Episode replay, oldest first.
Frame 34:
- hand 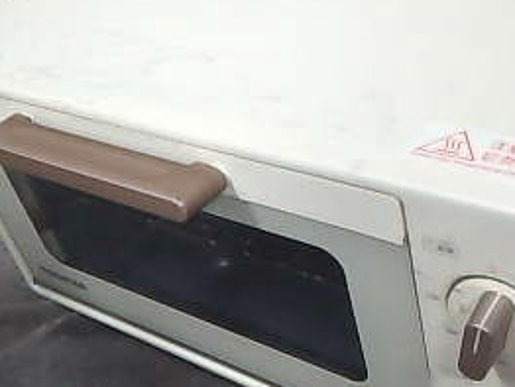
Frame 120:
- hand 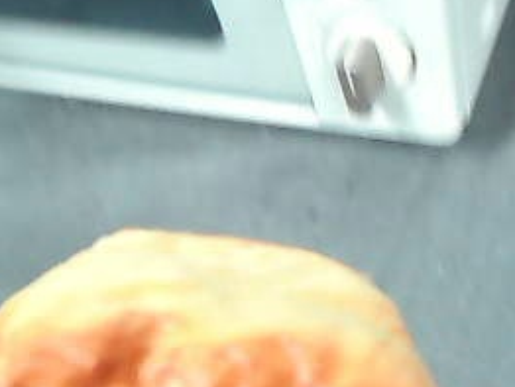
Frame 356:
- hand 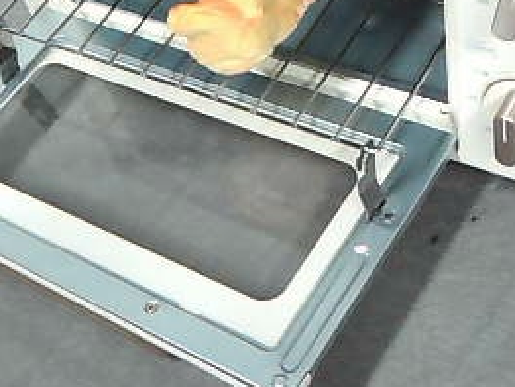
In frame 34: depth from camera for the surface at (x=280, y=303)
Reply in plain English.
I'd say 41.9 centimetres.

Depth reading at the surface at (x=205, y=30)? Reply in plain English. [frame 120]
The camera is 38.9 centimetres from the surface at (x=205, y=30).

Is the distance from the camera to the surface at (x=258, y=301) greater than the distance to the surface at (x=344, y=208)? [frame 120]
nope

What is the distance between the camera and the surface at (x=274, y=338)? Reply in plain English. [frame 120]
8.6 centimetres from the camera.

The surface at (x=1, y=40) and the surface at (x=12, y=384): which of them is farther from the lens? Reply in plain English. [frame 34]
That would be the surface at (x=12, y=384).

